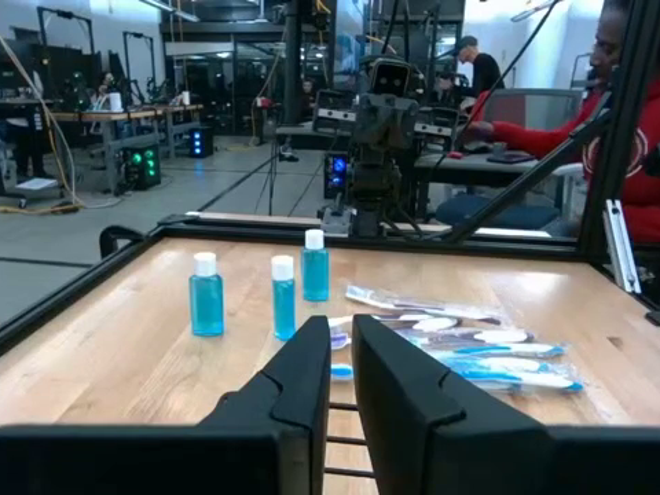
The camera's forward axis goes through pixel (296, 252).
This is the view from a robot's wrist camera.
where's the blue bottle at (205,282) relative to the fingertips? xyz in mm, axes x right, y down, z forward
[-104, 13, 354]
